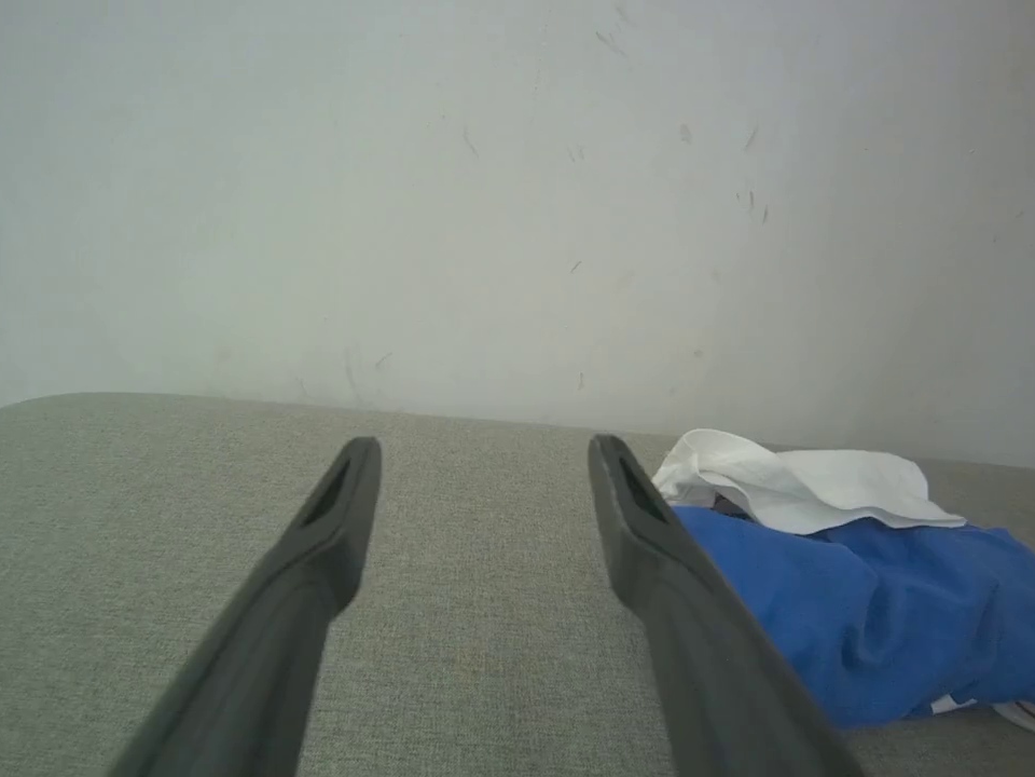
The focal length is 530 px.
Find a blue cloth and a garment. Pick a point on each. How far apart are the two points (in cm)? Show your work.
Blue cloth: pixel (907, 613), depth: about 19.9 cm
Garment: pixel (805, 492), depth: about 23.6 cm
Gap in the image plane: about 4.4 cm
Depth gap = 23.6 - 19.9 = 3.7 cm
Distance = sqrt(gap in the image plane^2 + depth gap^2) = sqrt(4.4^2 + 3.7^2) = 5.7 cm
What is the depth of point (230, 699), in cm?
5.4
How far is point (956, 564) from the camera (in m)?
0.210
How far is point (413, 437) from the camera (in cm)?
42.1
